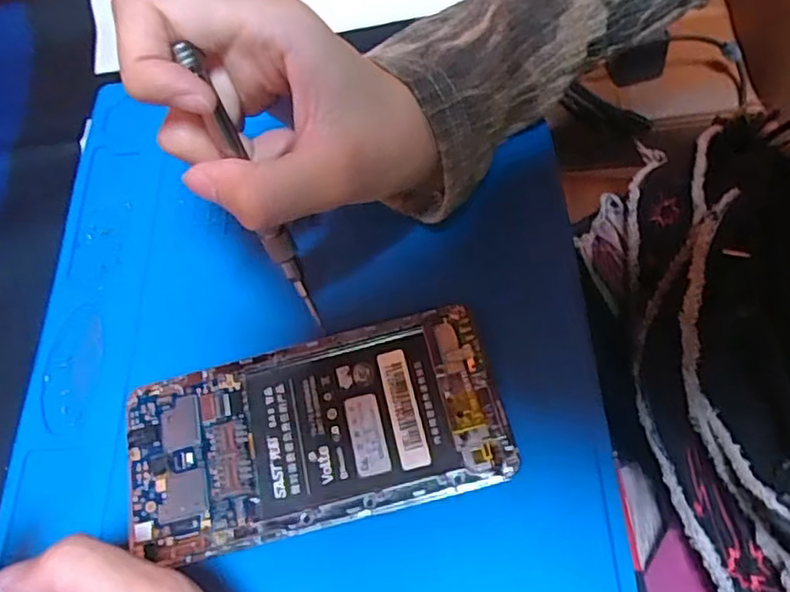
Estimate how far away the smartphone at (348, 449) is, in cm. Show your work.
Edges: (130, 484), (497, 390)
Actual size across the view: about 14.2 cm
Size in the image = sqrt((497 - 130)^2 + (484 - 390)^2) = 379 px
Focal length: about 630 px
Depth = focal length * actual size / size in the image = 630 * 14.2 / 379 = 23.6 cm
